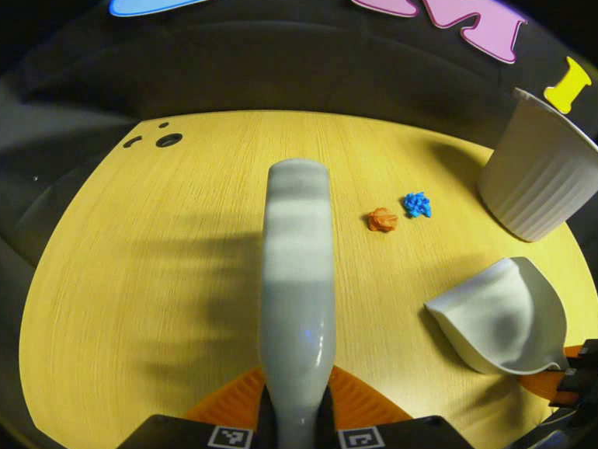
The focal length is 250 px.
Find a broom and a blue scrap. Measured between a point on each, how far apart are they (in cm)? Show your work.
Broom: pixel (296, 281), depth ≈ 10.5 cm
Blue scrap: pixel (417, 204), depth ≈ 31.3 cm
Difference across the image ≈ 19.0 cm
Depth difference = 31.3 − 10.5 = 20.8 cm
Distance = √(difference across the image² + depth difference²) = √(19.0² + 20.8²) = 28.2 cm
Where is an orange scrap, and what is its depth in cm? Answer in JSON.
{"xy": [383, 219], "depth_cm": 28.2}
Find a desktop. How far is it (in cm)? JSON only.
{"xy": [151, 281], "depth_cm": 23.0}
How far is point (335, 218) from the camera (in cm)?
30.3
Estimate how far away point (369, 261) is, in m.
0.273
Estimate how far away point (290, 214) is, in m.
0.117
